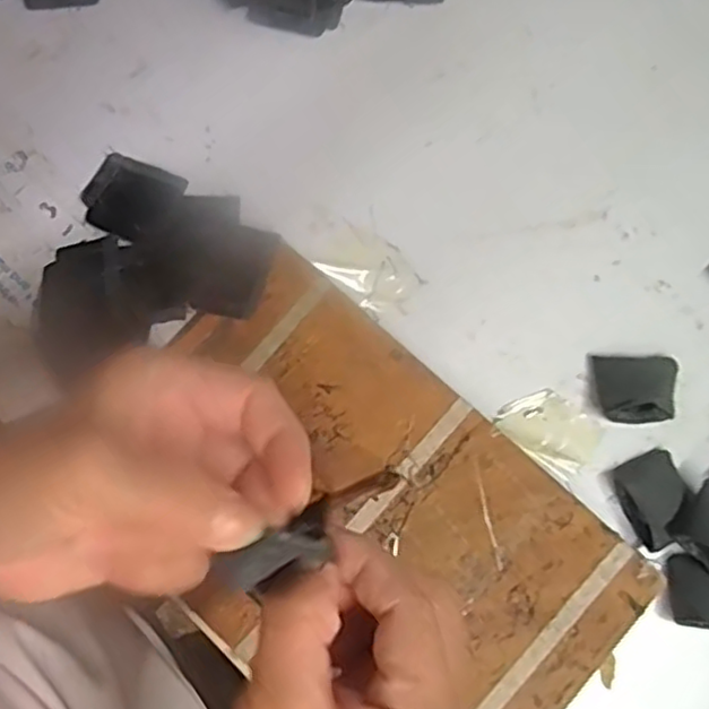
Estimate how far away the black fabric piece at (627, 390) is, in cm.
39.9
